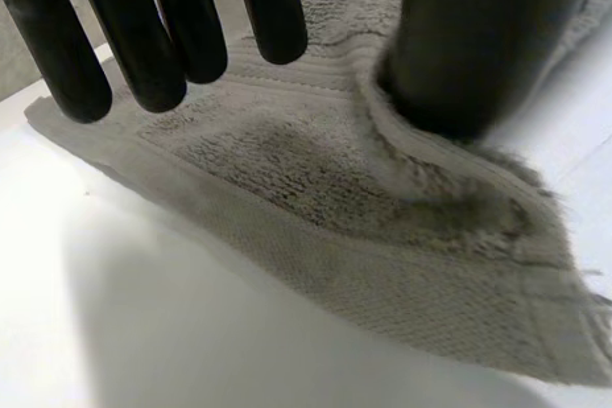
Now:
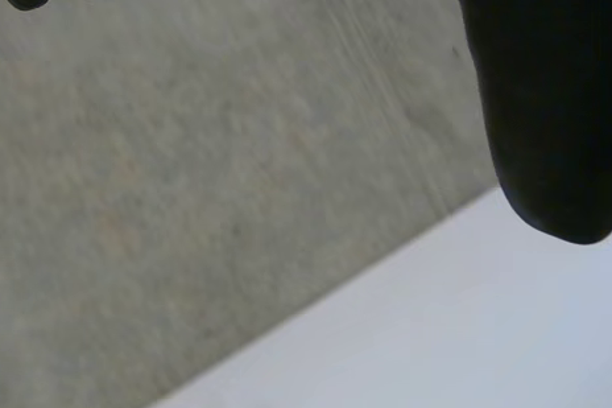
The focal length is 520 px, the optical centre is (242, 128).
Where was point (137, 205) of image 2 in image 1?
out of view
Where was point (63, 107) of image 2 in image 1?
out of view
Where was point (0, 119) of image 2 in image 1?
out of view
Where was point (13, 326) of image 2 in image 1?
out of view
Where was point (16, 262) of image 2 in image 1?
out of view
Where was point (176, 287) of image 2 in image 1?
out of view
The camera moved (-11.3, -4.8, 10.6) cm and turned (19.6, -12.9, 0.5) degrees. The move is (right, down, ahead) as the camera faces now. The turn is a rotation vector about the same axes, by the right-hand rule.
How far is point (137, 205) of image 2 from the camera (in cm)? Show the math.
Match in image 1: out of view, so can't triangulate
Depth by eye ≈ 48.4 cm
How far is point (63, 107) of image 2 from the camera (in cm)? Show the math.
Match in image 1: out of view, so can't triangulate
Depth by eye ≈ 47.8 cm
